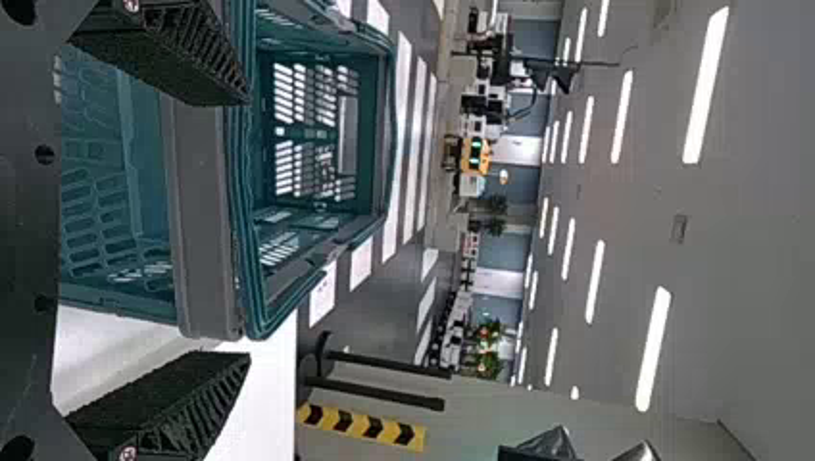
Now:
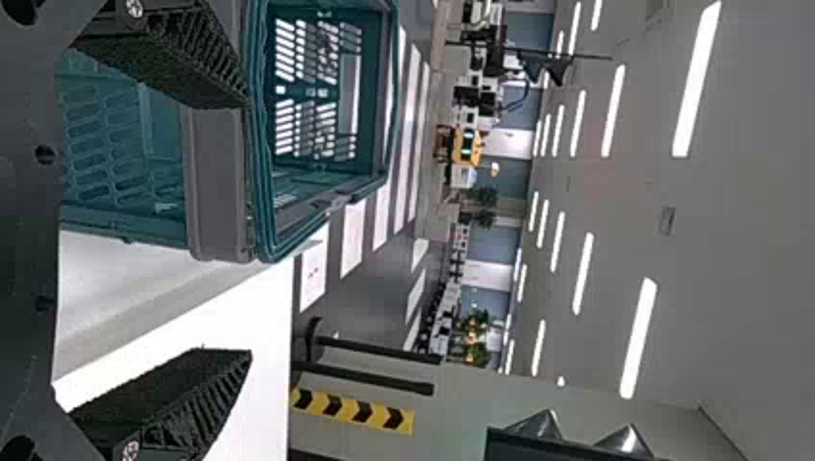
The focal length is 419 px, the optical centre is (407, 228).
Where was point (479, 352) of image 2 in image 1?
[491, 361]
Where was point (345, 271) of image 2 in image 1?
[354, 284]
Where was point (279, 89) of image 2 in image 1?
[278, 131]
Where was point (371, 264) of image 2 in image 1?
[381, 273]
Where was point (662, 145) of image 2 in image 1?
[672, 152]
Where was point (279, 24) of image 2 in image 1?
[278, 68]
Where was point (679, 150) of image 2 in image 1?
[690, 157]
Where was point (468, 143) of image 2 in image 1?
[475, 152]
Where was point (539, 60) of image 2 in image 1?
[545, 68]
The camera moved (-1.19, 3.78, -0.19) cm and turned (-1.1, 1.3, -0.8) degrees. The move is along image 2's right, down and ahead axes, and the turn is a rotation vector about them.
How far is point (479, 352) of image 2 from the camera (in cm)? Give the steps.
Same point in image 1: (491, 361)
Lens distortion: small
Without the rotation = (491, 361) rotated by (1.1, -1.3, 0.8) degrees = (479, 353)
Disparity in y = 353 - 352 = 1 px, too small to triangulate
Depth by eye ≈ 1037.7 cm
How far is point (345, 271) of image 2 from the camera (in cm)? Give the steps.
Same point in image 1: (354, 284)
Lens distortion: small
Without the rotation = (354, 284) rotated by (1.1, -1.3, 0.8) degrees = (344, 275)
Disparity in y = 275 - 271 = 4 px, too small to triangulate
Depth by eye ≈ 340.9 cm
